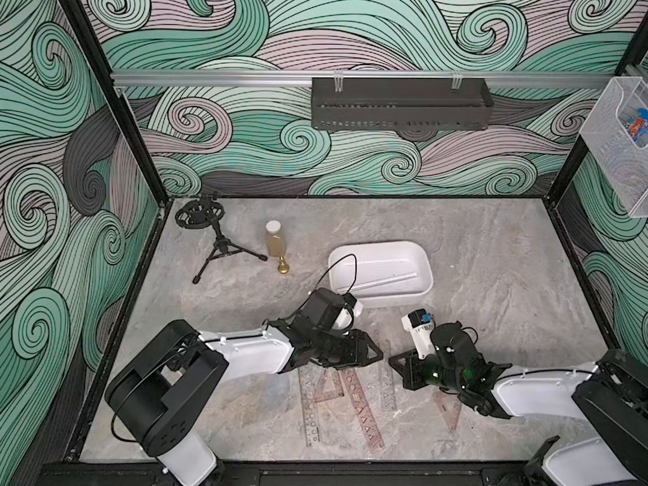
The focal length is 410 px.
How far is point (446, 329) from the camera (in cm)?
73.6
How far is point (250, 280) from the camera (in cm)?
105.3
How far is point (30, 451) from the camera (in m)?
0.742
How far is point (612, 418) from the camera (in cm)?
44.6
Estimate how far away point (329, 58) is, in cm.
96.4
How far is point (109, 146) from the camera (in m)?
1.005
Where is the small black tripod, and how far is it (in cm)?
(199, 213), 87.4 cm
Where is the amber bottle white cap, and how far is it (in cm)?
(276, 234), 103.6 cm
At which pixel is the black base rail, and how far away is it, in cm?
(237, 483), 75.1 cm
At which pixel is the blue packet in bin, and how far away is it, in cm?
(643, 120), 84.8 cm
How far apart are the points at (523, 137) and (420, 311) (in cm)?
62.1
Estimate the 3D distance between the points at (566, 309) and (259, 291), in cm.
75.1
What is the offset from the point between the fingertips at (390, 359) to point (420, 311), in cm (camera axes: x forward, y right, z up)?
-6.7, 5.2, 11.8
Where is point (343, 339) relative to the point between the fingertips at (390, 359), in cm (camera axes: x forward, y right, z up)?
-9.8, -10.2, 6.9
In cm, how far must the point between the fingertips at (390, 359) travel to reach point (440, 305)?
19.9
